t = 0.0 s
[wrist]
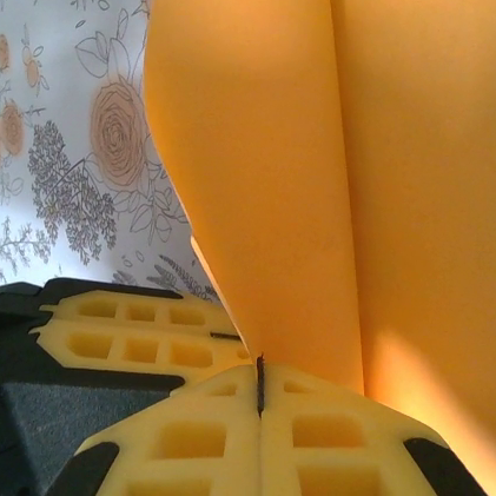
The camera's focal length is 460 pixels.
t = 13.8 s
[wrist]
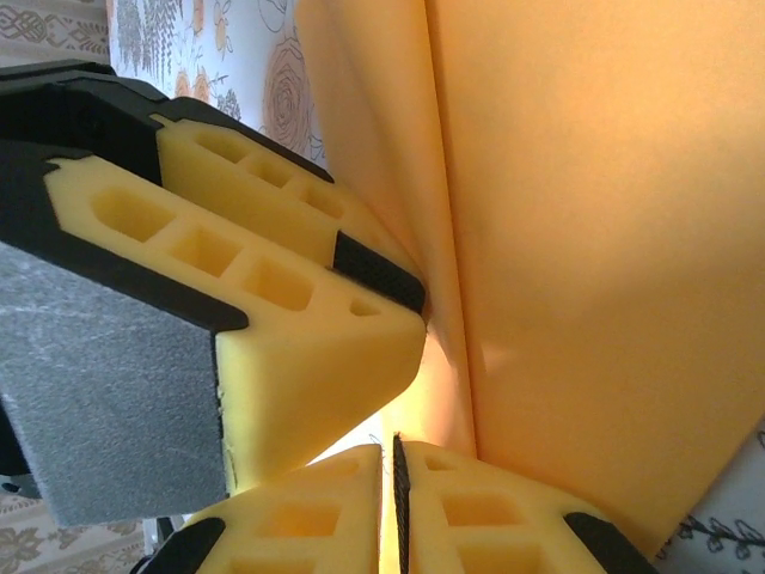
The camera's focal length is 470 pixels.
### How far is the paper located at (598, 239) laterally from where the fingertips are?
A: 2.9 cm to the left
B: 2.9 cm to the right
B

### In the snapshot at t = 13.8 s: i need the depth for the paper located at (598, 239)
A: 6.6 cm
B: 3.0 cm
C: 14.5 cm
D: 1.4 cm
A

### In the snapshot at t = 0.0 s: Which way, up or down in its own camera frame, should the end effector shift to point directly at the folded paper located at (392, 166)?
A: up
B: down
A

